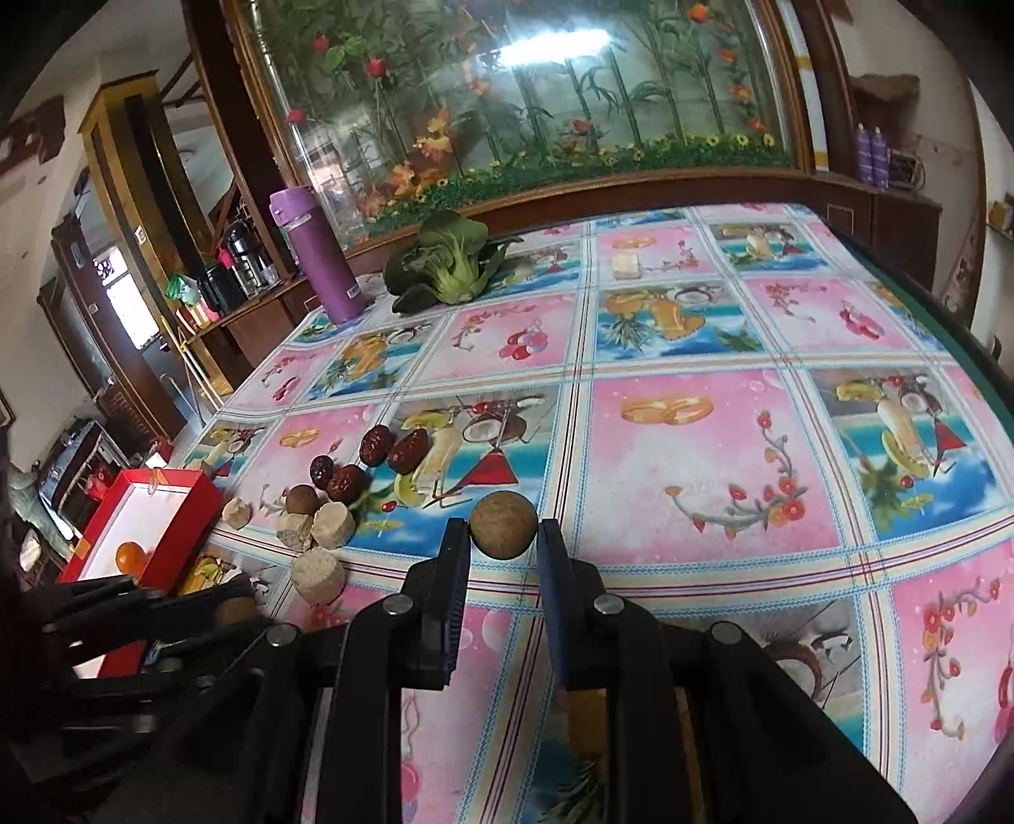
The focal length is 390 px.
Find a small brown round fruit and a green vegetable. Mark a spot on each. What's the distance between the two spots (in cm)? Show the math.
Small brown round fruit: pixel (505, 519), depth ≈ 11.5 cm
Green vegetable: pixel (452, 262), depth ≈ 38.6 cm
Difference across the image ≈ 21.1 cm
Depth difference = 38.6 − 11.5 = 27.1 cm
Total distance = √(difference across the image² + depth difference²) = √(21.1² + 27.1²) = 34.3 cm
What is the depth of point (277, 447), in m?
0.313
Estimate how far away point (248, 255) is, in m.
1.431
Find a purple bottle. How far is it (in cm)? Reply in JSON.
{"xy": [297, 210], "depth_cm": 41.2}
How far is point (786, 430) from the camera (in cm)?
16.9
